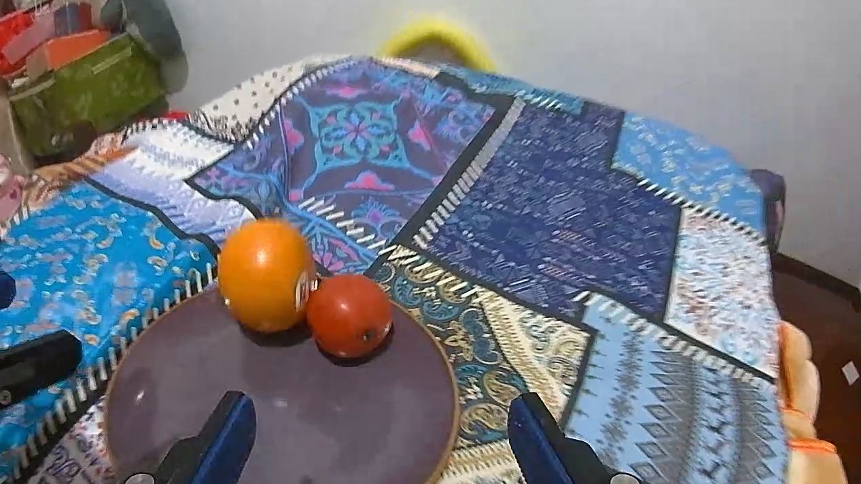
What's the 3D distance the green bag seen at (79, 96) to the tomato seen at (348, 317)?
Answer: Estimated: 132.4cm.
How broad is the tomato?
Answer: Around 5.1cm, I'd say.
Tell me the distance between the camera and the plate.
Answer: That's 20.0cm.
